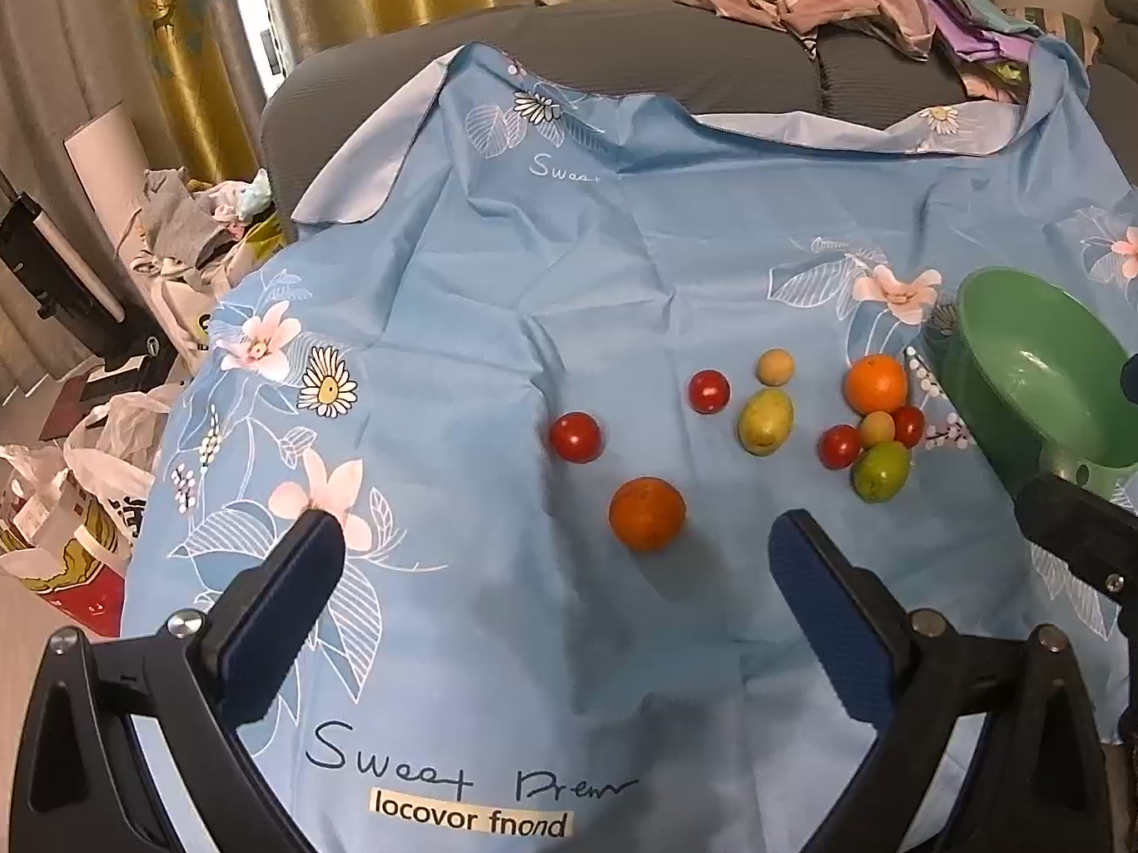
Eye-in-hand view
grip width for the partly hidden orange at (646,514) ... 1.6 inches
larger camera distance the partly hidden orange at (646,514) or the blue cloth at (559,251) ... the blue cloth
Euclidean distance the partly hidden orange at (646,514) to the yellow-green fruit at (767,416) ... 4.0 inches
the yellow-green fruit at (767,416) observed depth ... 11.6 inches
